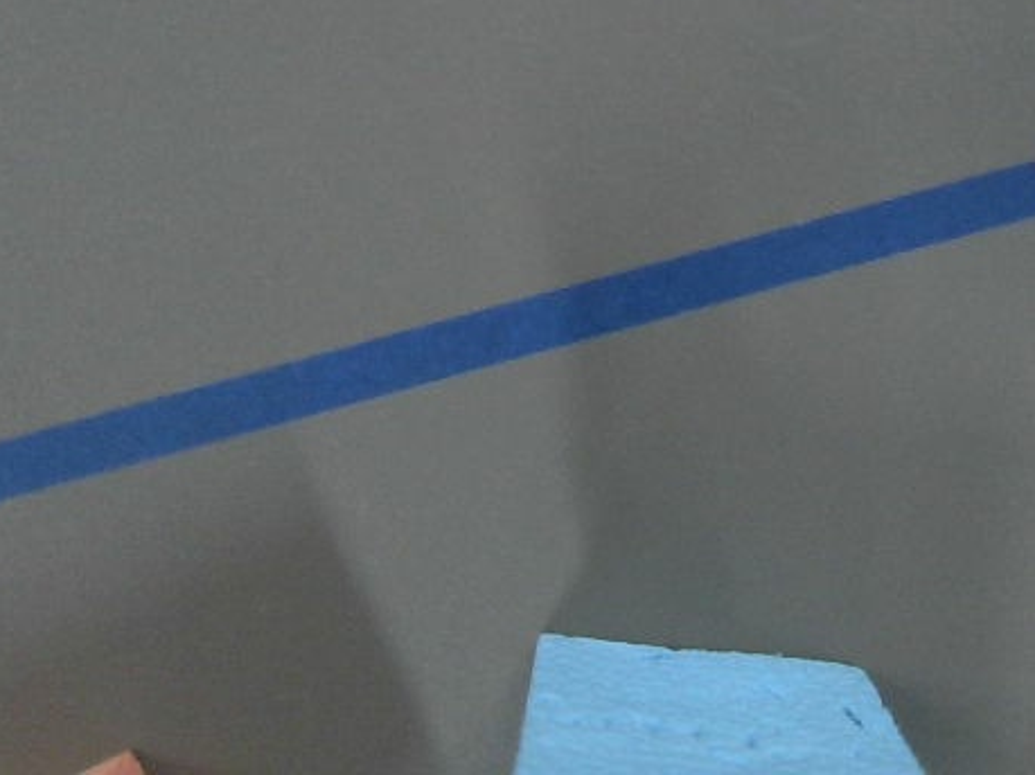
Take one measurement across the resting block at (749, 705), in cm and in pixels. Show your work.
Real size: about 5.7 cm
Edges: (528, 705), (880, 705)
Size in pixels = 880 - 528 = 352 px
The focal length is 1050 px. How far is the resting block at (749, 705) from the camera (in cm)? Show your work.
Depth = focal length * real size / size in pixels = 1050 * 5.7 / 352 = 17.0 cm
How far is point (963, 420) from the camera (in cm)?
19.0
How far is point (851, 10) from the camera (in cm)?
18.8
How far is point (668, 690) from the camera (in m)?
0.168
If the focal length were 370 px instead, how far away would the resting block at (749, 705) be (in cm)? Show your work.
Depth = focal length * real size / size in pixels = 370 * 5.7 / 352 = 6.0 cm
